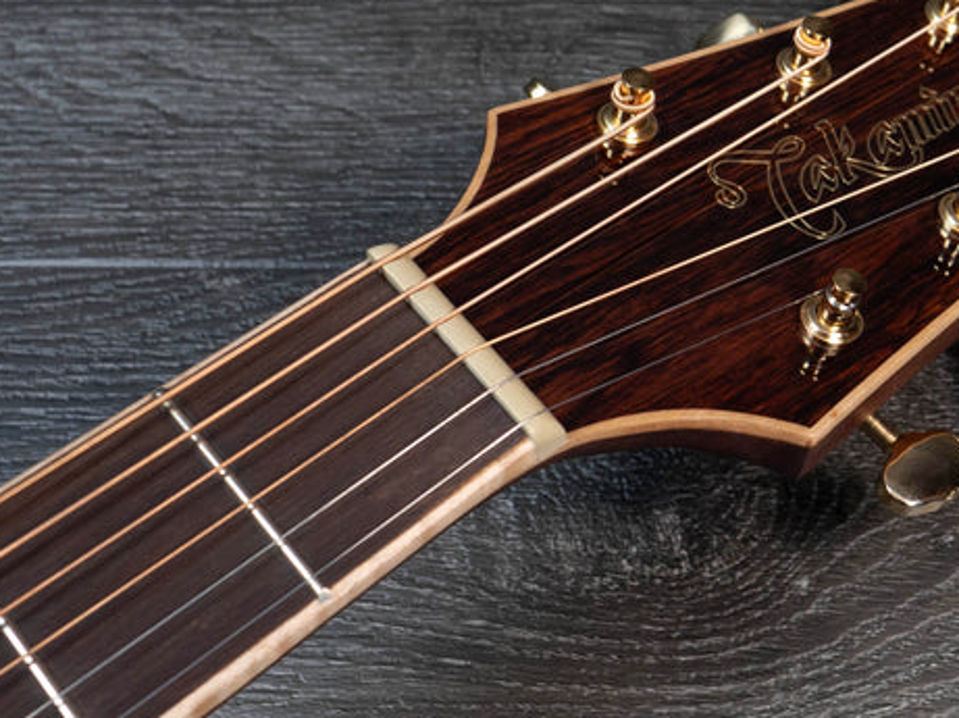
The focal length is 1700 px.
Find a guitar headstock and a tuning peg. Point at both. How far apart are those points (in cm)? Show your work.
Guitar headstock: pixel (795, 211), depth ≈ 29.6 cm
Tuning peg: pixel (918, 467), depth ≈ 29.8 cm
Offset across the image ≈ 5.0 cm
Depth offset = 29.8 − 29.6 = 0.2 cm
Straight-line distance = √(offset across the image² + depth offset²) = √(5.0² + 0.2²) = 5.0 cm
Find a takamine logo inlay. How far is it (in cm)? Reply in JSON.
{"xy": [841, 159], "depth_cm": 30.2}
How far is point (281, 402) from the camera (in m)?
0.27
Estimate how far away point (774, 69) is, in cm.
31.0
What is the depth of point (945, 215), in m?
0.29
